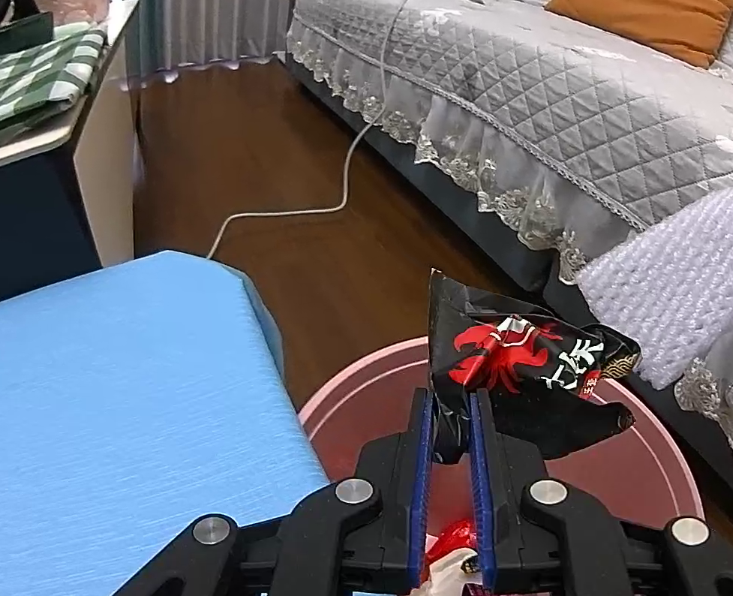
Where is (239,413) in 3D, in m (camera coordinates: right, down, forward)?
(-0.063, 0.056, 0.215)

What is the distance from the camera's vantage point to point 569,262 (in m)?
0.561

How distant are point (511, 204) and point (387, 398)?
42.7 centimetres

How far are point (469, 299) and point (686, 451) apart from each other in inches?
22.50

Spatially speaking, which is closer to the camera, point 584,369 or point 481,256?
point 584,369

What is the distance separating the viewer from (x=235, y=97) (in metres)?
1.473

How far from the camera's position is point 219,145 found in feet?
3.777

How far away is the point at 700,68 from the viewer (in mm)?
688

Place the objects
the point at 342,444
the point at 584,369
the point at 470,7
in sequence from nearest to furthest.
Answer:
the point at 584,369 < the point at 342,444 < the point at 470,7

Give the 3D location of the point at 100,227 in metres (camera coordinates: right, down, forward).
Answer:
(-0.205, -0.051, 0.307)

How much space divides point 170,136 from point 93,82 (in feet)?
3.416

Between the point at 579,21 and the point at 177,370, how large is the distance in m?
1.195

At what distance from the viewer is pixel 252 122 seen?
4.201 ft

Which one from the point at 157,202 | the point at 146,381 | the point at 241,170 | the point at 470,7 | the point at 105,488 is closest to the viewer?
the point at 105,488

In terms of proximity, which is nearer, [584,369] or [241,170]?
[584,369]

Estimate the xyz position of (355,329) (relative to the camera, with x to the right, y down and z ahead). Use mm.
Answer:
(-16, 46, 682)

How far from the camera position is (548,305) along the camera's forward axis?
2.235 feet

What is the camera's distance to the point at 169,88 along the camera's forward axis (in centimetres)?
157.7

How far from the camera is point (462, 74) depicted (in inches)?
25.84

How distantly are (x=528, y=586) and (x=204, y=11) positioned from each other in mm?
2167

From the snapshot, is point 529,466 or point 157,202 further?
point 157,202

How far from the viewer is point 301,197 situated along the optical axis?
37.73 inches

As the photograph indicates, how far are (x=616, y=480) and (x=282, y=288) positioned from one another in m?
0.577
